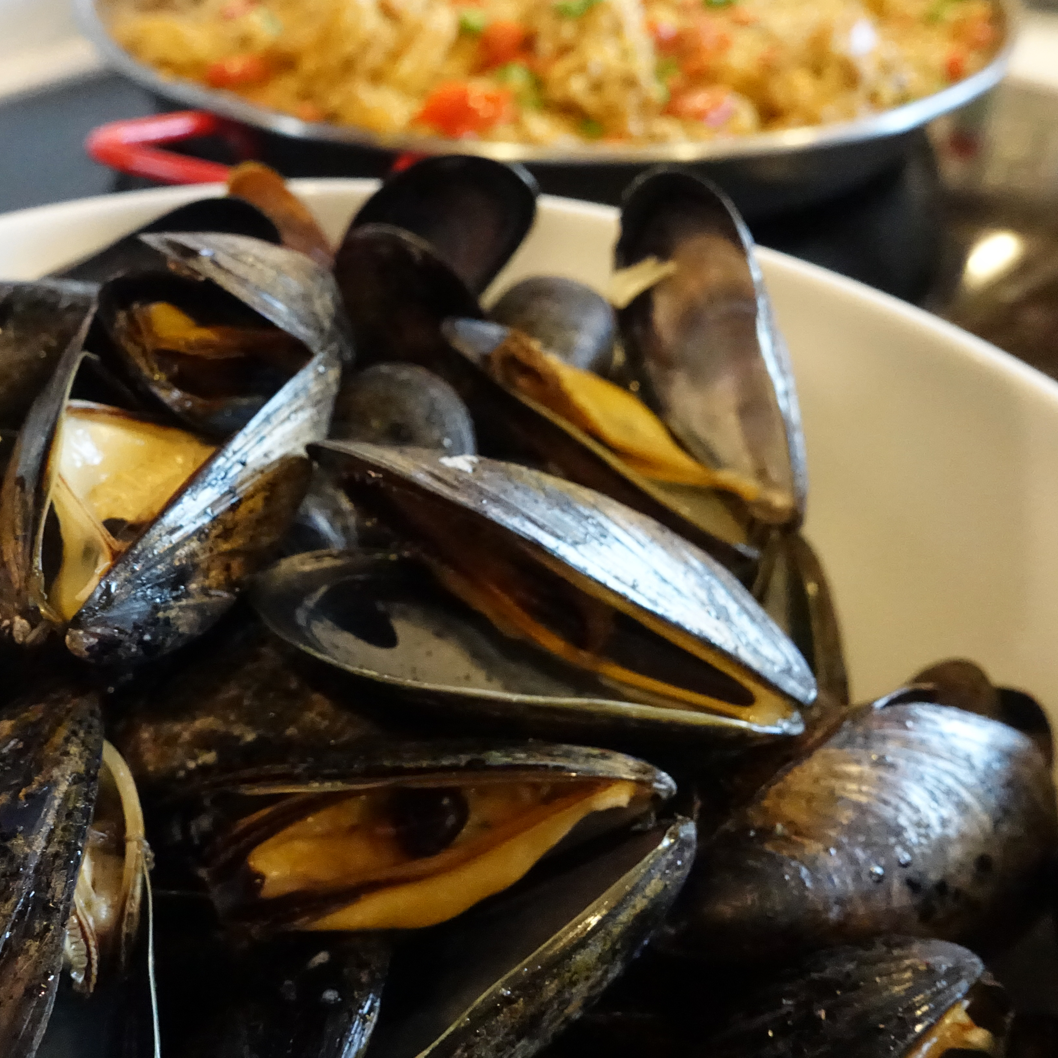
### I'd like the distance from the camera to the stainless steel pan at column 575, row 163.
About 38.0 centimetres

### Is the spot at pixel column 896, row 879 or is the shiny metal rim at column 547, row 153 the farther one from the camera?
The shiny metal rim at column 547, row 153

### Compute the depth of the spot at pixel column 955, row 803 in camera coordinates.
About 20.8 centimetres

### i need the depth for the spot at pixel column 863, row 870
About 20.3 centimetres

### depth from camera for the spot at pixel column 776, row 841
About 20.3 centimetres

